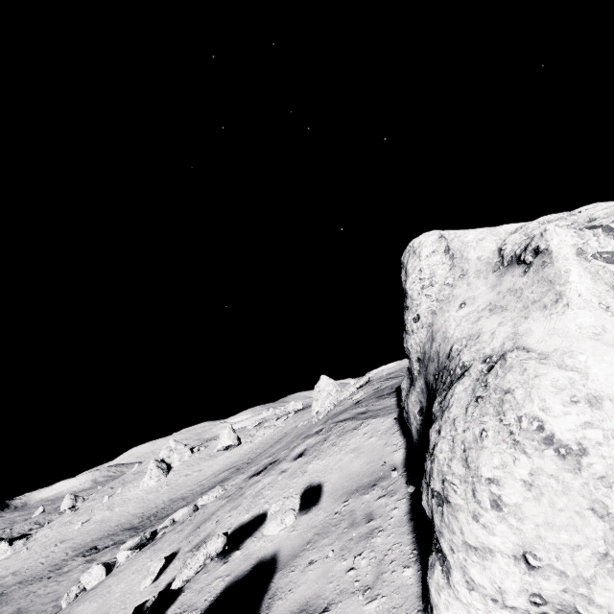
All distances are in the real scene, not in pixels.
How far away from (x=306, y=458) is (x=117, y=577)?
541cm

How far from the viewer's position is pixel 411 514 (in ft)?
10.8

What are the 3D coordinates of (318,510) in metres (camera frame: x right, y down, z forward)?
(0.18, 3.01, 4.53)

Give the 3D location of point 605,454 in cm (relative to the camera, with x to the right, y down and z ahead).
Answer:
(104, 51, 107)

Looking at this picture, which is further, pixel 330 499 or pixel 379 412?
pixel 379 412

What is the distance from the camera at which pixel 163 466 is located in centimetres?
3628

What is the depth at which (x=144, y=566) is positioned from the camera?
680 cm

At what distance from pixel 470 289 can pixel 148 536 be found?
11.9 metres

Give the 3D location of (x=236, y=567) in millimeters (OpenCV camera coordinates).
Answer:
(-1011, 3735, 4402)

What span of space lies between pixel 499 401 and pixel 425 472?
1.99 ft

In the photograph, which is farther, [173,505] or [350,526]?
[173,505]

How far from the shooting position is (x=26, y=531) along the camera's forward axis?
163 ft

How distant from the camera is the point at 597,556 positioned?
1.03m

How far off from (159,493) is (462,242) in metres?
39.6

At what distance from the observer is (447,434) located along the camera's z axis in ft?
4.97

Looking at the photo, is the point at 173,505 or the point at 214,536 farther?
the point at 173,505

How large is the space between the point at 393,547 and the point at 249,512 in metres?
3.77

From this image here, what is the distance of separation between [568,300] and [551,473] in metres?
0.79

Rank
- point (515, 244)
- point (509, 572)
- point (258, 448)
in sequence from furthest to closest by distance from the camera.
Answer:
1. point (258, 448)
2. point (515, 244)
3. point (509, 572)

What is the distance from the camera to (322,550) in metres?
3.58

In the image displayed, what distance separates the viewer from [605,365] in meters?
1.19

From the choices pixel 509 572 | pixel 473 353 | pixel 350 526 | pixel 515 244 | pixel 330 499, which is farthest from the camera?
pixel 330 499

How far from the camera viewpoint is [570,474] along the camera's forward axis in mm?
1095
